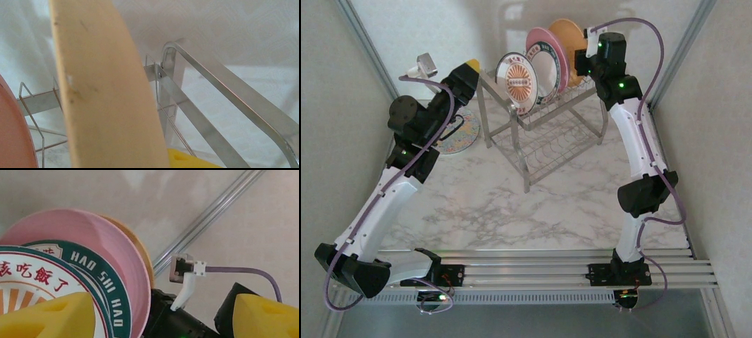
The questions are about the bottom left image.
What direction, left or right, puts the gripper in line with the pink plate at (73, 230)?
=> left
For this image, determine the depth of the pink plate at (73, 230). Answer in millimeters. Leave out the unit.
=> 344
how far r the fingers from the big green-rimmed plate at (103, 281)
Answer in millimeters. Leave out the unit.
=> 254
